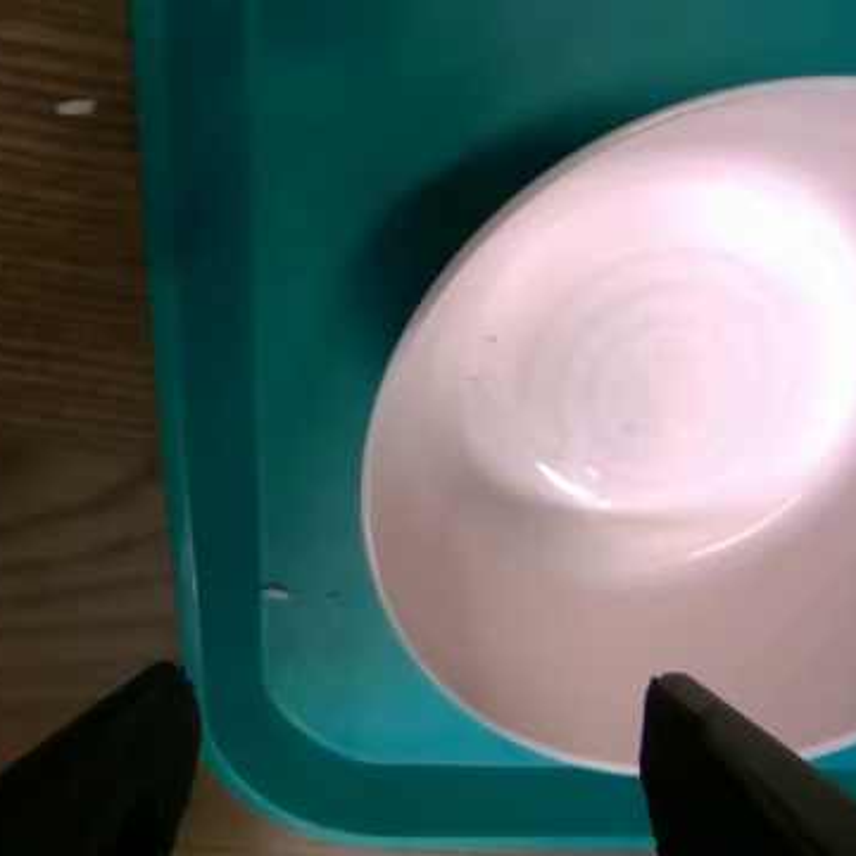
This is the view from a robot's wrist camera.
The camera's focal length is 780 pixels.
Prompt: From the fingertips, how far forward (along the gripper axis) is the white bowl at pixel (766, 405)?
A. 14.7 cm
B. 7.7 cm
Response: B.

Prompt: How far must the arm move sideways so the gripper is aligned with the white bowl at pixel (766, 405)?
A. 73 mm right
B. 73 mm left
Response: A.

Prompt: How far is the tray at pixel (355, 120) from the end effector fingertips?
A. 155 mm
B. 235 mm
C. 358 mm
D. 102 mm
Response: D.

